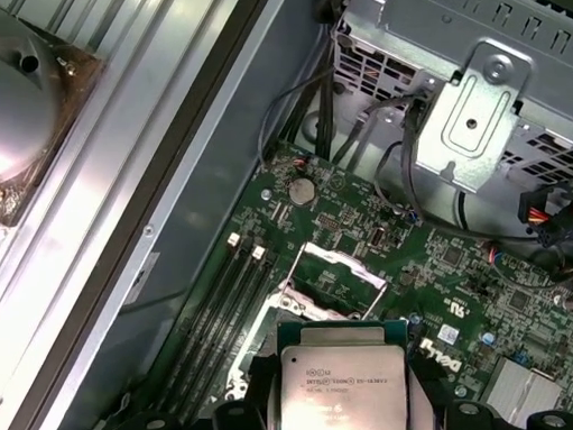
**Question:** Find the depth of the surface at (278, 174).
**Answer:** About 343 mm

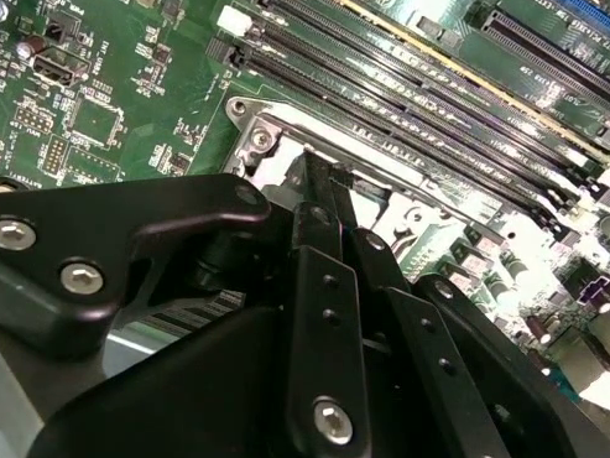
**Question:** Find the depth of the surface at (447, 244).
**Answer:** About 213 mm

